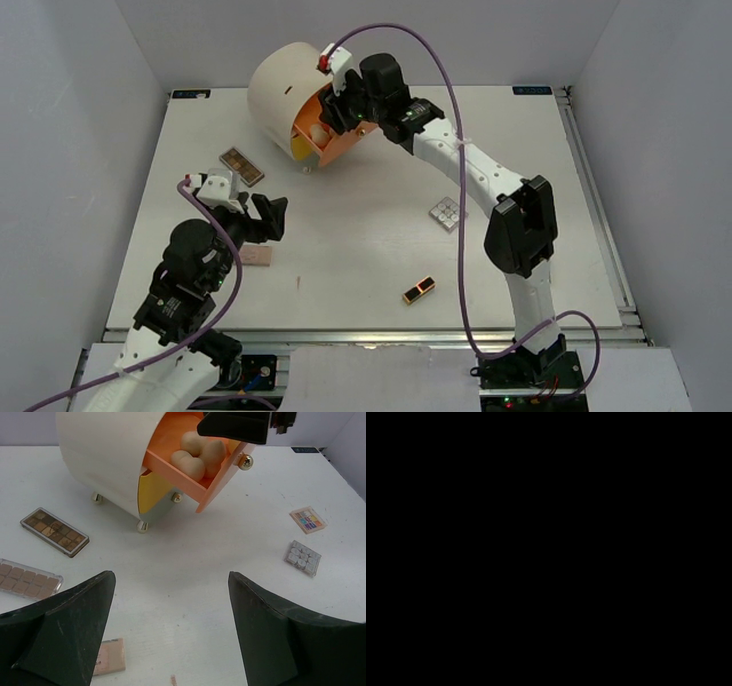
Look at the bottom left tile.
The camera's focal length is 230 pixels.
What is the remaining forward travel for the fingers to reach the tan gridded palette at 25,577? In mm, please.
around 120 mm
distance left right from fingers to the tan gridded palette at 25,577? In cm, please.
25.4 cm left
